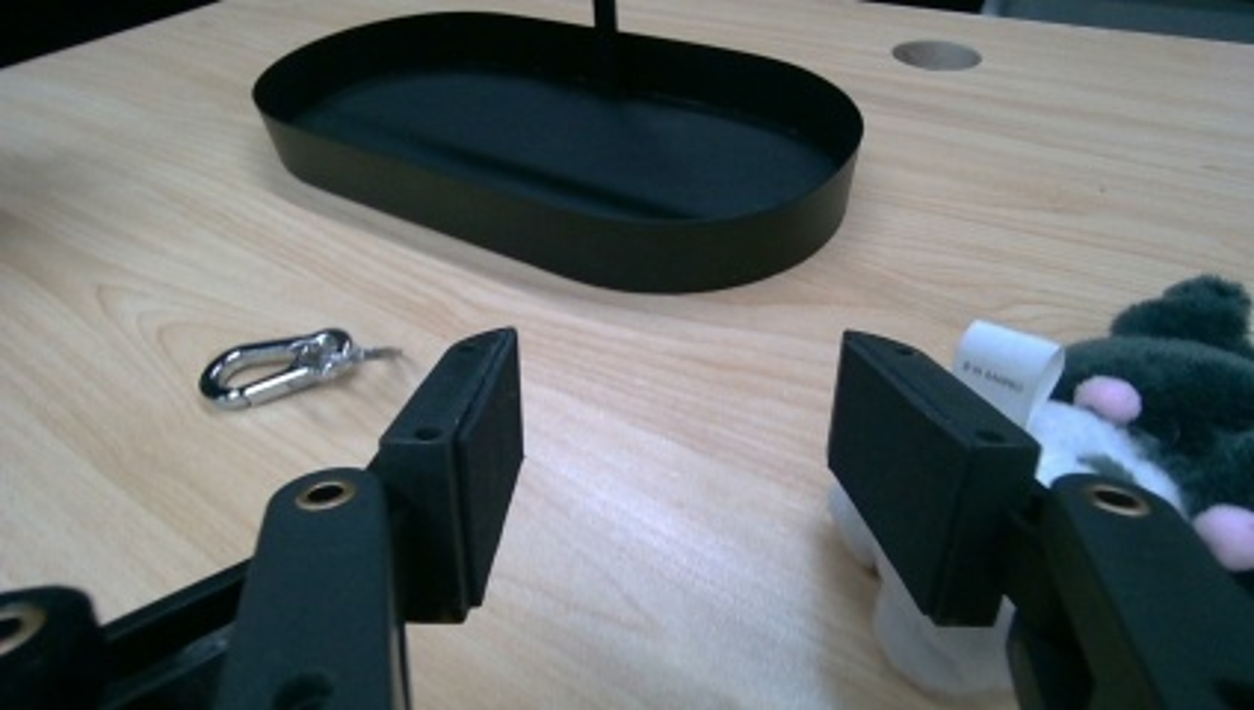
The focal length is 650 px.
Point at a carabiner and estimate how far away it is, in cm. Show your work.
Position in the image: (320, 353)
Endpoints: (201, 391), (350, 342)
Size in the image = √((350 - 201)² + (391 - 342)²) = 157 px
True size ≈ 4.7 cm
Distance from the camera = focal length · true size / size in the image = 650 · 4.7 / 157 = 19.5 cm
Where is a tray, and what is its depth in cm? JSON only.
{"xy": [634, 158], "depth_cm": 29.8}
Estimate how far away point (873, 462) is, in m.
0.090
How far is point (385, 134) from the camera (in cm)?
32.9
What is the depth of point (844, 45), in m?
0.394
